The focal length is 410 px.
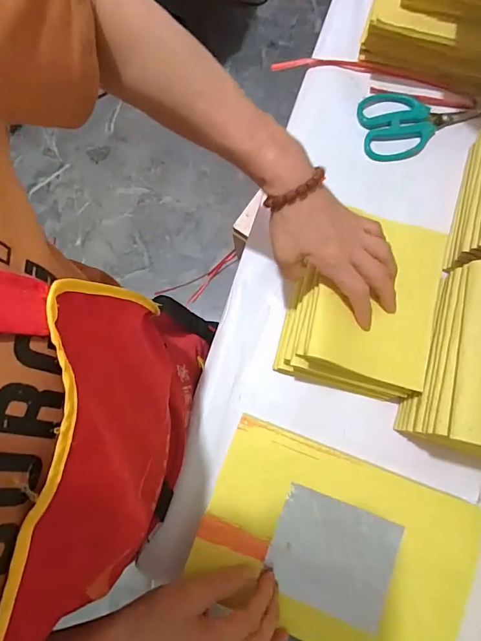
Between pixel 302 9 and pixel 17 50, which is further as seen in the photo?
pixel 302 9

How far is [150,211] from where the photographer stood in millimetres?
1439

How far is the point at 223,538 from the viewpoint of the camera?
14.17 inches

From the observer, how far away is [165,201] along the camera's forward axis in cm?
145.5

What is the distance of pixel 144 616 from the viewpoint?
1.045 ft

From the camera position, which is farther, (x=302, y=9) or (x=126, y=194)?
(x=302, y=9)

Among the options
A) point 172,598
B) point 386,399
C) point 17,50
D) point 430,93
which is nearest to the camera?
point 17,50

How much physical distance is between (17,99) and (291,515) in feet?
1.191

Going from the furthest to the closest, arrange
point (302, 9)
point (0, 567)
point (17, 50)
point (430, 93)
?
point (302, 9), point (430, 93), point (17, 50), point (0, 567)

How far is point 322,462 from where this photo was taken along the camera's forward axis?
14.74 inches

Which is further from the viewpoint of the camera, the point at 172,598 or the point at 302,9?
the point at 302,9

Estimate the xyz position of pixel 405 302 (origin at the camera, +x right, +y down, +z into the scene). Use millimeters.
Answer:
(158, -18, 391)

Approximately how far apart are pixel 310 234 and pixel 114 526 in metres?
0.250

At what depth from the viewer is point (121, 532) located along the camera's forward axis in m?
0.250

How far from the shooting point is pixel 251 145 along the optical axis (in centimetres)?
31.0

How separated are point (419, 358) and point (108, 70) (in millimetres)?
349

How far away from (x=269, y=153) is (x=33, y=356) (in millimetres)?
229

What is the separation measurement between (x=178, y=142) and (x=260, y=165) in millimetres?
1345

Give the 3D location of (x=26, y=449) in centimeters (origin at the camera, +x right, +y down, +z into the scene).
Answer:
(-8.9, 5.3, 16.9)

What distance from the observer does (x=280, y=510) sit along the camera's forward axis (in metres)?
0.367

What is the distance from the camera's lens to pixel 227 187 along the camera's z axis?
4.810 ft

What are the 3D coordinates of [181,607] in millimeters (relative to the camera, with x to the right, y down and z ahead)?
(-46, 227, 322)

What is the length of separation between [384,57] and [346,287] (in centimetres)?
33.2
